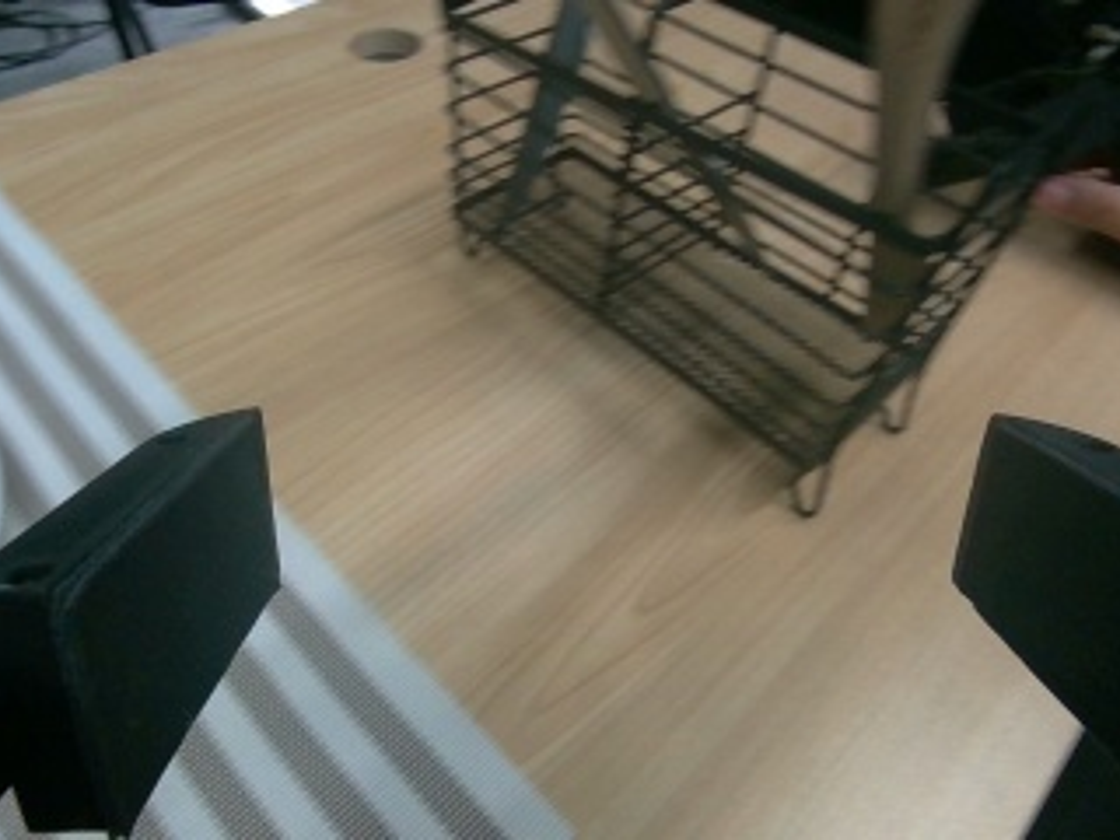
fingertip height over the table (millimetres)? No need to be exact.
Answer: 151
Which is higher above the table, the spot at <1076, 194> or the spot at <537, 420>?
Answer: spot at <1076, 194>
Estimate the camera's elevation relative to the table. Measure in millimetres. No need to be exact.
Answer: 244
